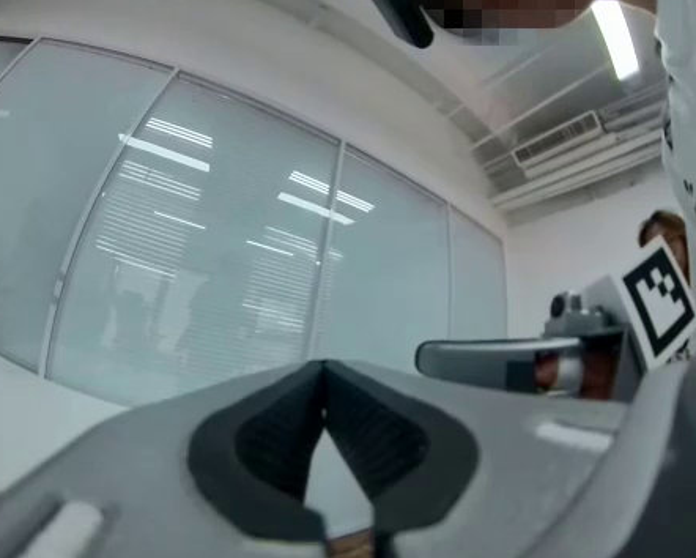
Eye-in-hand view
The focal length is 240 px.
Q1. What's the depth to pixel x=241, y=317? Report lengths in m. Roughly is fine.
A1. About 1.16 m.

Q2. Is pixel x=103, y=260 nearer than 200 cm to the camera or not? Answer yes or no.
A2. Yes.

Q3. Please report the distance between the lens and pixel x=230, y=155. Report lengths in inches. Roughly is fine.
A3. I'd say 48 in.

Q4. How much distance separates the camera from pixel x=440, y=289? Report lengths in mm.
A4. About 2143 mm.

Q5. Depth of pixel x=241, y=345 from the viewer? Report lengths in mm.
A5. Pixel x=241, y=345 sits about 1143 mm away.

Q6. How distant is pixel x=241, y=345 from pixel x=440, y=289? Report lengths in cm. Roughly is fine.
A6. Somewhere around 172 cm.

